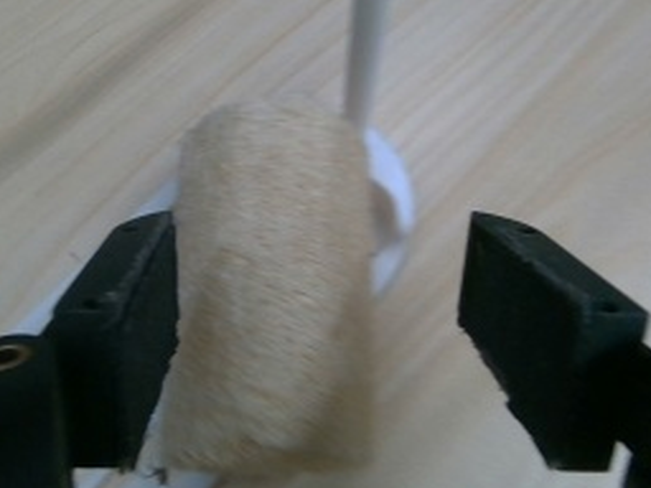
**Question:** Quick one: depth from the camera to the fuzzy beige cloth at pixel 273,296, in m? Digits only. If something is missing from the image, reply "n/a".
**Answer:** 0.12

